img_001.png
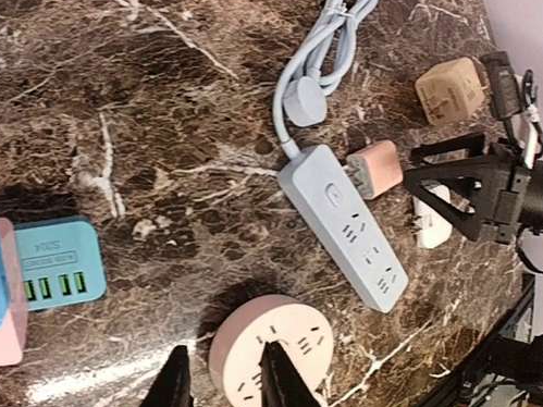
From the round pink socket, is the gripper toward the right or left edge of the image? left
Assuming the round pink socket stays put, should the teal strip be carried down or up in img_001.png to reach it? down
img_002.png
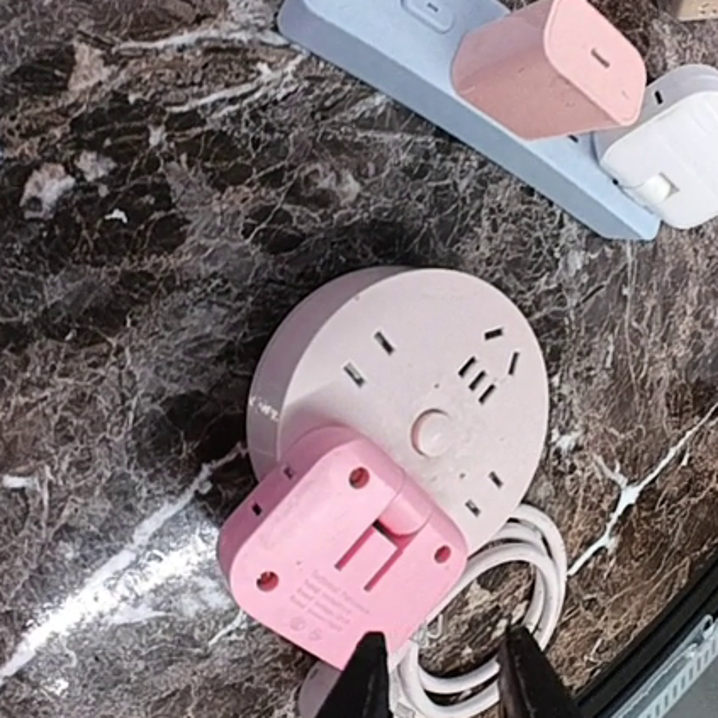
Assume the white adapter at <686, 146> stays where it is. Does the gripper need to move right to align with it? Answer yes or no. Yes.
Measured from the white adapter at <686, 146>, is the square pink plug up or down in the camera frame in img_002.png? down
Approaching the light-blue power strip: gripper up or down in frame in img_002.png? up
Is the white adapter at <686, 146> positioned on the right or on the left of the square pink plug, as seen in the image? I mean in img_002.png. right
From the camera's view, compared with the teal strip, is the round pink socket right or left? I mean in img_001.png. right
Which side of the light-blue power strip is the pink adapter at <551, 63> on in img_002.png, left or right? right
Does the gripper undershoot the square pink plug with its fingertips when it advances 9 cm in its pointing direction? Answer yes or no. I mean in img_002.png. No.
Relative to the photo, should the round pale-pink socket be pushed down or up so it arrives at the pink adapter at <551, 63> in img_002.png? up
